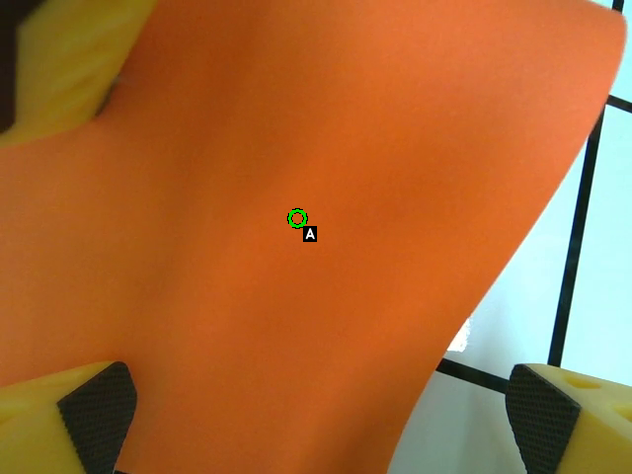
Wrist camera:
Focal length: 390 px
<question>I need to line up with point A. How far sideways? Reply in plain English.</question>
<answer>Looks like 0.6 cm to the left.</answer>
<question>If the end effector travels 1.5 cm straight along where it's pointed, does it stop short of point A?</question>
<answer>Yes</answer>
